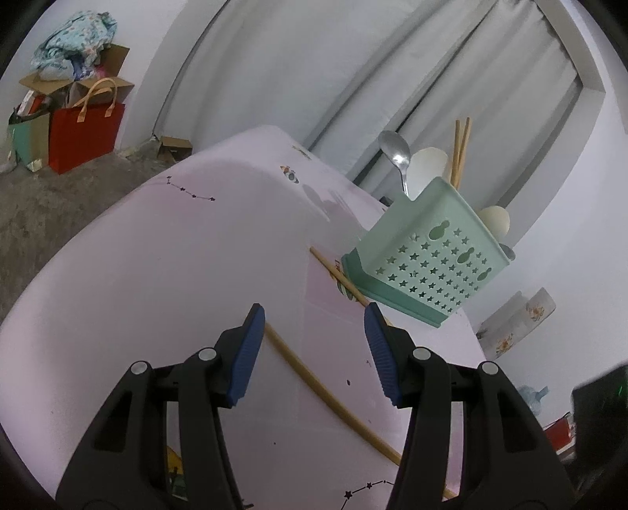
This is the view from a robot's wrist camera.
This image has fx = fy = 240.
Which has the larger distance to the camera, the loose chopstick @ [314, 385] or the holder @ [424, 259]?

the holder

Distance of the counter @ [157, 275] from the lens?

11.6 cm

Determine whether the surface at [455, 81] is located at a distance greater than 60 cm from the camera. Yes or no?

yes

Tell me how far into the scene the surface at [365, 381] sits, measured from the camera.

15.7 cm

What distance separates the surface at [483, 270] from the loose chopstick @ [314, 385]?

24.1 cm

